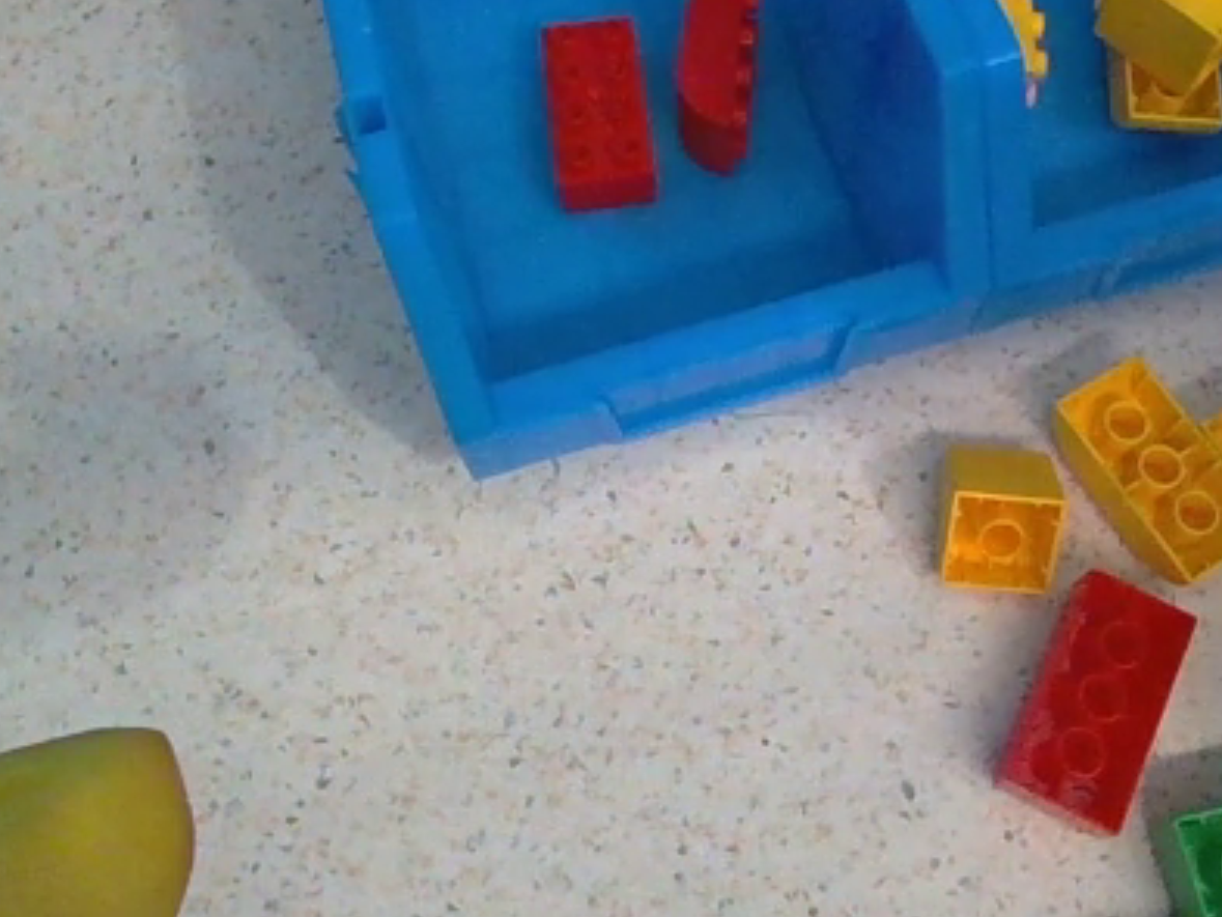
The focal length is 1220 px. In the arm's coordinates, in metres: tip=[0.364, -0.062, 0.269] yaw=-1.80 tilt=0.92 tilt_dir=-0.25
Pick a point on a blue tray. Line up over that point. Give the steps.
Blue tray: at (657, 374)
Where the gripper would land: (711, 896)
Offset right in the picture: about -0.016 m
Offset up in the picture: about 0.128 m
Picture right, in the arm's axes = (cos(yaw), sin(yaw)) = (cos(-1.80), sin(-1.80)) = (-0.227, -0.974)
Picture up, in the arm's axes = (-sin(yaw), cos(yaw)) = (0.974, -0.227)
Move = offset right * picture right + offset up * picture up = -0.016 * (-0.227, -0.974) + 0.128 * (0.974, -0.227) = (0.128, -0.013) m
Goal = tip + move = (0.364, -0.062) + (0.128, -0.013) = (0.492, -0.075) m
Length of the move = sqrt(0.128^2 + (-0.013)^2) = 0.129 m
Lined up already (within 0.02 m)? 0.129 >= 0.02, so no
